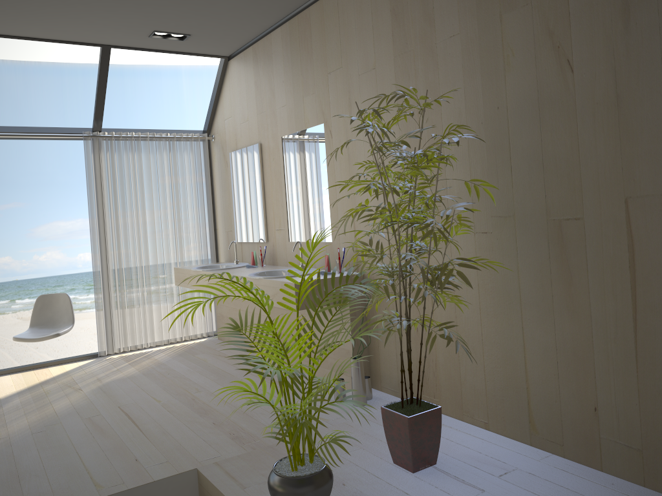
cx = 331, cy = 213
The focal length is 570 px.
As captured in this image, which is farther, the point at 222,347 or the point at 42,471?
the point at 222,347

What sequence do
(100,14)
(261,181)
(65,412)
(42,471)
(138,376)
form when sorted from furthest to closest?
1. (261,181)
2. (138,376)
3. (100,14)
4. (65,412)
5. (42,471)

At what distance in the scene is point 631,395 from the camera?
2.33 metres

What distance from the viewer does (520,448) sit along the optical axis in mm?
2740

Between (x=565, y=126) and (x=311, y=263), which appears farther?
(x=311, y=263)

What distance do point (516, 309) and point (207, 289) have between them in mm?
2838

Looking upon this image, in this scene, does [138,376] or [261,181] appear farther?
[261,181]

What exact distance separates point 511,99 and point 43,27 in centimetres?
355

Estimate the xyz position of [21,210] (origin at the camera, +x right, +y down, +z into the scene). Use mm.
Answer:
(-7616, -70, 14089)

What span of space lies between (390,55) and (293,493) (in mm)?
2461

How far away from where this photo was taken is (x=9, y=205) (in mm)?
13974

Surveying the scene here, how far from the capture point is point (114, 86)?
593 inches

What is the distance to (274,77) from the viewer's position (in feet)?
15.5

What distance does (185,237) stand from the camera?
5.75m

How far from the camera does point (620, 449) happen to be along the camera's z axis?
2.38 metres

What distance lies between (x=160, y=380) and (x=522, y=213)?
3071 mm

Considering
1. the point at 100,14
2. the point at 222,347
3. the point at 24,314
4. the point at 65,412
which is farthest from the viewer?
the point at 24,314

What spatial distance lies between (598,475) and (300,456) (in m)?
1.27

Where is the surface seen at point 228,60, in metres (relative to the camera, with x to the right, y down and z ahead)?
(-0.98, -1.47, 5.48)

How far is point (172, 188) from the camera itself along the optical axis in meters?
5.71

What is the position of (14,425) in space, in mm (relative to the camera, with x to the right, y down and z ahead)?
(-1989, 1331, 3597)

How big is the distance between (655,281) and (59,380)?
435 centimetres

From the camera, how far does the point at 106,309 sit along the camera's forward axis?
5325mm
